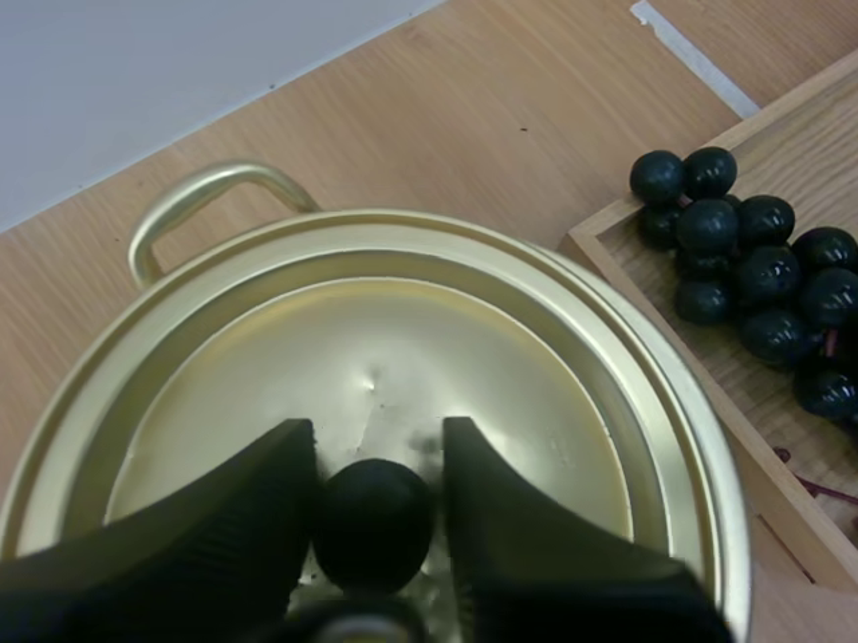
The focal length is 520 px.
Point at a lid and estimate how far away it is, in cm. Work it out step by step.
Location: (377, 324)
Edge pixels: (84, 357), (676, 396)
Size in the image = sqrt((676 - 84)**2 + (396 - 357)**2) = 593 px
Real size ~ 15.2 cm
Depth = focal length * real size / size in the image = 520 * 15.2 / 593 = 13.3 cm
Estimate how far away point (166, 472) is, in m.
0.129
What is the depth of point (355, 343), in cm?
13.9
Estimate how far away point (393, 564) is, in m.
0.111
